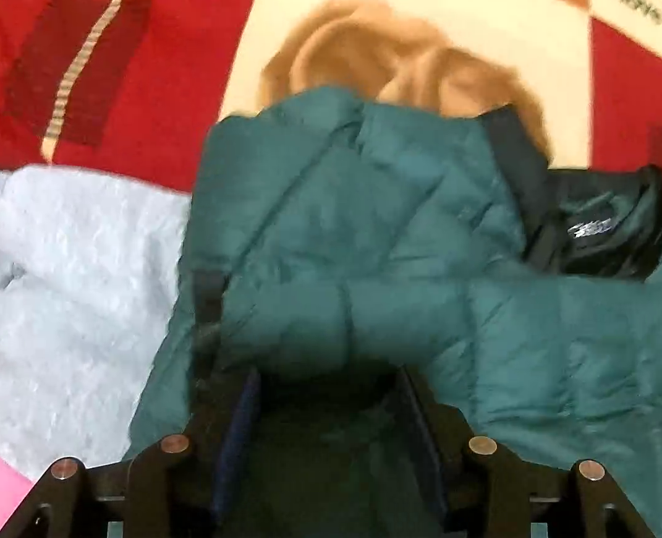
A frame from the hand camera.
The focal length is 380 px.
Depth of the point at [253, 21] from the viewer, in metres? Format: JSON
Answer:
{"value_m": 0.229}
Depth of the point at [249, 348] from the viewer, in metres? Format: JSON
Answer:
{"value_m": 0.128}
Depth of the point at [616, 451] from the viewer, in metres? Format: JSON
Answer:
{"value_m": 0.122}
